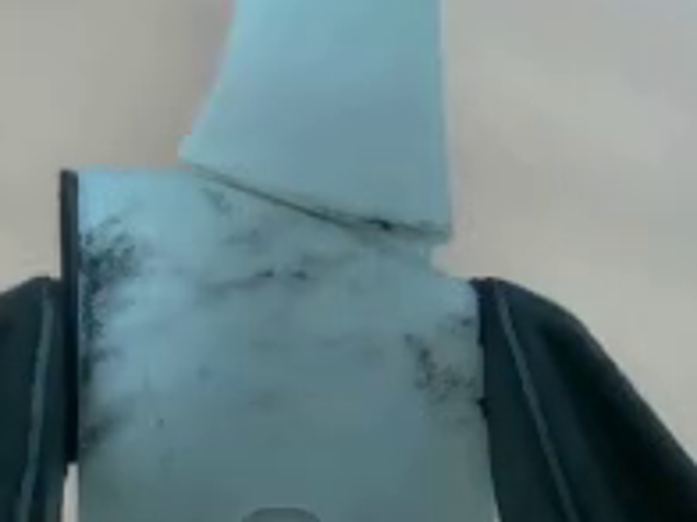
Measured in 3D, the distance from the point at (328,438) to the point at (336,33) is 2 inches.
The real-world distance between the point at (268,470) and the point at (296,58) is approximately 2 inches.
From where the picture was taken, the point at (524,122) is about 22 inches away.
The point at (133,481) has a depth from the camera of 5 inches.
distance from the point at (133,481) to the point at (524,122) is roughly 18 inches
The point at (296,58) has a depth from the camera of 6 inches.
